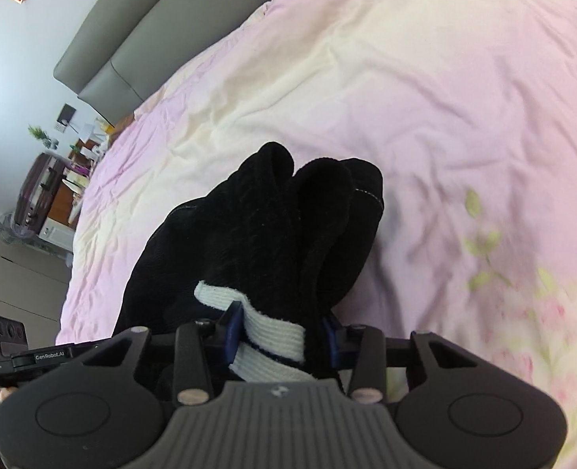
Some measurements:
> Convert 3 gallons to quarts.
3 gallons is equal to 12 quarts.
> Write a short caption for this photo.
Gripper reaching for dark clothing on a bed
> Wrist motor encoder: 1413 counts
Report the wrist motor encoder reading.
1413 counts
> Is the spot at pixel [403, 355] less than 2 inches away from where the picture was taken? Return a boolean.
False
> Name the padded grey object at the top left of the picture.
A headboard
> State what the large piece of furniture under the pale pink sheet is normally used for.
Sleeping
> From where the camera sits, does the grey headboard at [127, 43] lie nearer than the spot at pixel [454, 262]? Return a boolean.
False
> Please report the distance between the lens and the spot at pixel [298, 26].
Approximately 14.7 inches
